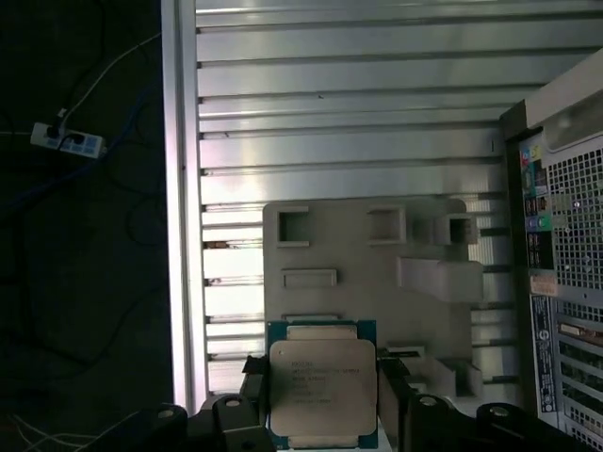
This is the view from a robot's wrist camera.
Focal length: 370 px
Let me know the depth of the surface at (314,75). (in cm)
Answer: 40.8 cm
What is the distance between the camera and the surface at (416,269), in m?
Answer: 0.335 m
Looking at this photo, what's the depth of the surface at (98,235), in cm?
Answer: 121.3 cm
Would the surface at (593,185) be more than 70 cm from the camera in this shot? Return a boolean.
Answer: false
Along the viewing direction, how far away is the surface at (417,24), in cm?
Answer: 41.1 cm
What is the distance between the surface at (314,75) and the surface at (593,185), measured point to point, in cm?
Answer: 28.1 cm
